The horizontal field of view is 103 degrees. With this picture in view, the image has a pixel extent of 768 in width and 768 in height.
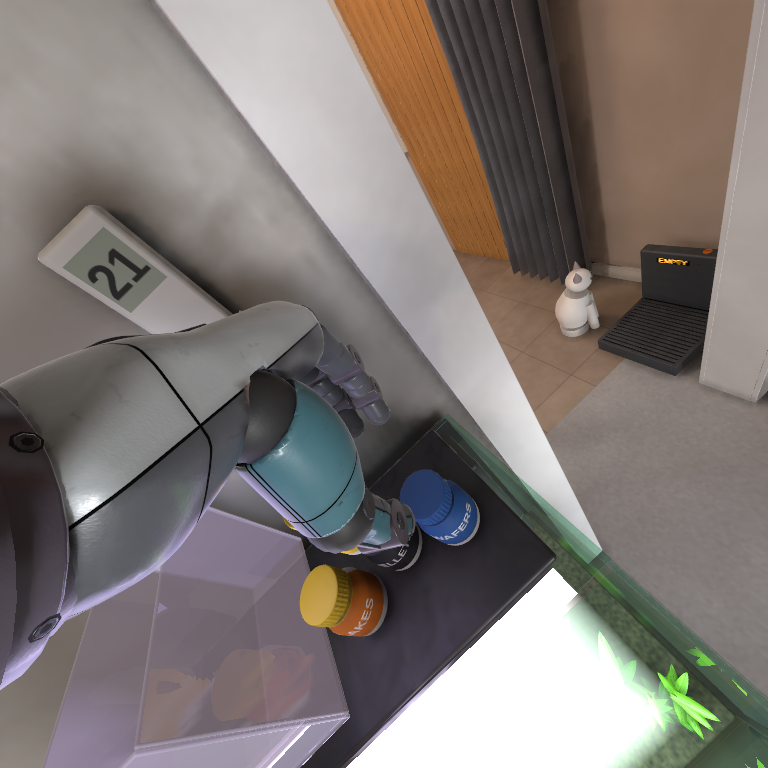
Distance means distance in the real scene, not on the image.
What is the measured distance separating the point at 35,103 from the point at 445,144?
2.41 meters

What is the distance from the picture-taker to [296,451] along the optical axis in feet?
0.31

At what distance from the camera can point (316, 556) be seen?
14.39 inches

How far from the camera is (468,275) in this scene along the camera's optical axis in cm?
263.7

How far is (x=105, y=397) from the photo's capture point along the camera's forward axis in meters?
0.06

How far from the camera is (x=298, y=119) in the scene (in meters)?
0.21

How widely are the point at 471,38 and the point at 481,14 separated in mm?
82

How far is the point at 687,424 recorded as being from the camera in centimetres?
121.6

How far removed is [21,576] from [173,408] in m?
0.03

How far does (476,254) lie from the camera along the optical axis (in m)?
2.73

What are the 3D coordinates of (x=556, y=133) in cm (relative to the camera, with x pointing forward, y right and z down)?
(131.9, 74.4, -108.1)

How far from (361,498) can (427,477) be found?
15.2cm

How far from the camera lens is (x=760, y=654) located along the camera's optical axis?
841mm

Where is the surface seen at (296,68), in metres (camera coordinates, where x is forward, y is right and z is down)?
(0.200, -0.057, -0.206)

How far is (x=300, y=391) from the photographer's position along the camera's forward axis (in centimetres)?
10.0

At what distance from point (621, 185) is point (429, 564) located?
1865mm

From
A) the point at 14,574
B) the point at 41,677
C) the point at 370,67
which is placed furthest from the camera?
the point at 370,67

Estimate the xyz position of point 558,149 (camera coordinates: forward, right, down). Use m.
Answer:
(1.360, 0.776, -1.042)

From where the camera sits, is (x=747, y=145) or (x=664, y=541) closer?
(x=747, y=145)

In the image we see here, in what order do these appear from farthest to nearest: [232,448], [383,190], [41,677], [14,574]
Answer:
[41,677] → [383,190] → [232,448] → [14,574]

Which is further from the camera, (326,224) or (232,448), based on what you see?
(326,224)

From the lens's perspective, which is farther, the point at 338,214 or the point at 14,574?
the point at 338,214

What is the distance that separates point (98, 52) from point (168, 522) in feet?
0.88
